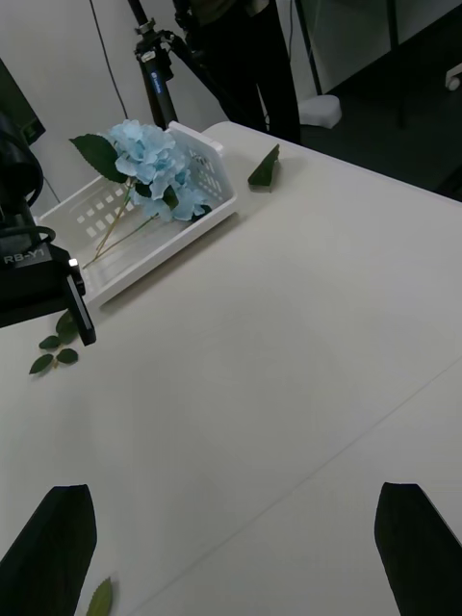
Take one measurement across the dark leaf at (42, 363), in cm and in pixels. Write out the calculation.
Actual size ≈ 4.5 cm
Edge pixels: (29, 372), (52, 357)
Size in pixels = √((52 - 29)² + (372 - 357)²) = 27 px
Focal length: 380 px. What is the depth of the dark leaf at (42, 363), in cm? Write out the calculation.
Depth = focal length × actual size / size in pixels = 380 × 4.5 / 27 = 63.3 cm
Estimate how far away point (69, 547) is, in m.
0.10
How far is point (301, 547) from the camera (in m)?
0.32
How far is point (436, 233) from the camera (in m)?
0.47
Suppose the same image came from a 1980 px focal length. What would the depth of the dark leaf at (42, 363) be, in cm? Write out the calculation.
Depth = focal length × actual size / size in pixels = 1980 × 4.5 / 27 = 330.0 cm
